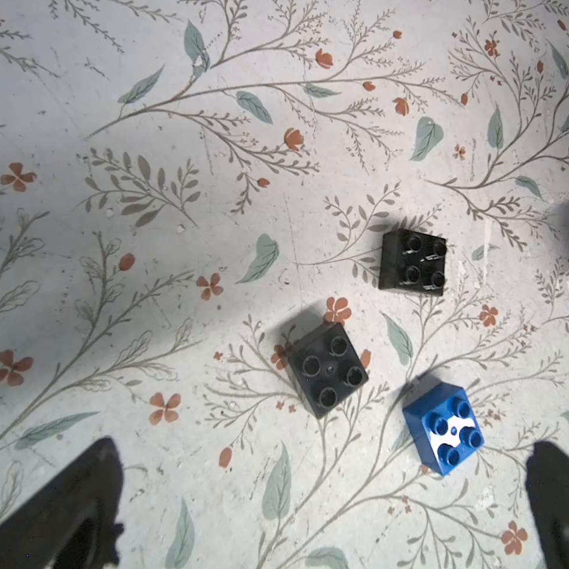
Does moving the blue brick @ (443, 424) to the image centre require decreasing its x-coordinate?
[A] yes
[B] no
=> A
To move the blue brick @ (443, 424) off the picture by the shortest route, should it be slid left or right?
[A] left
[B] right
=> B
